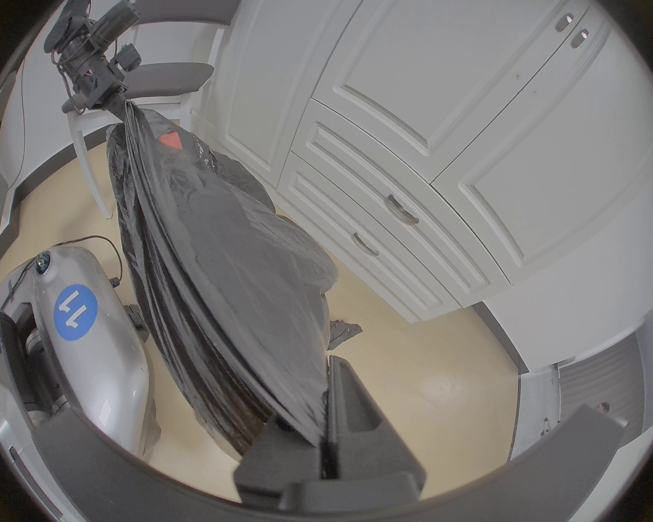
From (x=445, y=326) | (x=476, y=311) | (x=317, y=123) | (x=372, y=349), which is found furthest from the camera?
(x=476, y=311)

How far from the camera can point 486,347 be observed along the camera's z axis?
1.057 meters

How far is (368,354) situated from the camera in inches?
24.23

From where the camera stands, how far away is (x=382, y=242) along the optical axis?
1.908 ft

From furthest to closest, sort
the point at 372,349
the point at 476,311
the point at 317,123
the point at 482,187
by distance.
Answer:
the point at 476,311 > the point at 372,349 > the point at 317,123 > the point at 482,187

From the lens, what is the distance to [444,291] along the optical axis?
0.555m

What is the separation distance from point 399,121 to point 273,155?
42.7 cm

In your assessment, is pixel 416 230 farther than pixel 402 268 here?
No

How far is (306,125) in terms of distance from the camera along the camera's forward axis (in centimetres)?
46.5

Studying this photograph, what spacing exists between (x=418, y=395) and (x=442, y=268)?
549 millimetres

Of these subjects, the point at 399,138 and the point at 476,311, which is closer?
the point at 399,138

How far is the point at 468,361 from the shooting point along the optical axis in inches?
34.48

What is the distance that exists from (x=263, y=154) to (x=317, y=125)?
0.251 metres

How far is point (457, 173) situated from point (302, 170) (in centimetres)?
45.0

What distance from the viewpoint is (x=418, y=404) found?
59.5cm

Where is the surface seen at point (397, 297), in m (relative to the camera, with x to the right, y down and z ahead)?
(0.280, 0.142, 0.689)

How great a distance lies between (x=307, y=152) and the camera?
1.702ft

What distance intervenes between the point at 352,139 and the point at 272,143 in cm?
29.0

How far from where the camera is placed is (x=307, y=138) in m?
0.489

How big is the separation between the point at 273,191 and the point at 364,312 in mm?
594

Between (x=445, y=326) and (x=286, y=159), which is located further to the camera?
(x=445, y=326)

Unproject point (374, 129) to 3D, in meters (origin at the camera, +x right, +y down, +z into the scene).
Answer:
(0.120, -0.325, 0.395)

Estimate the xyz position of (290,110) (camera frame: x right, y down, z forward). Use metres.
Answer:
(-0.105, -0.448, 0.453)
